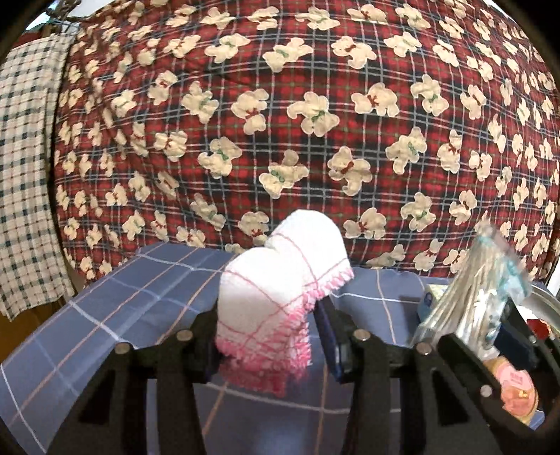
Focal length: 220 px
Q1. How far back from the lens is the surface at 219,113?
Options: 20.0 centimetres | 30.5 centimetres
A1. 30.5 centimetres

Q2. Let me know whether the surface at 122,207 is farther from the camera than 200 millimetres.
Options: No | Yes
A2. Yes

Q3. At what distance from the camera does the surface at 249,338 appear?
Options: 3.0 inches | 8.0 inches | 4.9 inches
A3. 3.0 inches

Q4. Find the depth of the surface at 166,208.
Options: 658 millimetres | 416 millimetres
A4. 416 millimetres

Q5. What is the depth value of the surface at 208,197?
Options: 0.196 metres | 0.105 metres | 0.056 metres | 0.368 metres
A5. 0.368 metres

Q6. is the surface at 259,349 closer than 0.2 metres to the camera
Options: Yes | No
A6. Yes

